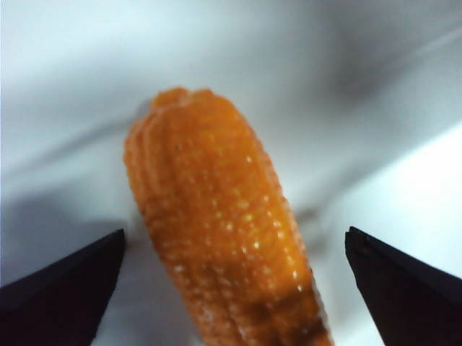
How much space is there between your fingertips and the orange-yellow corn (mm)? -> 31 mm
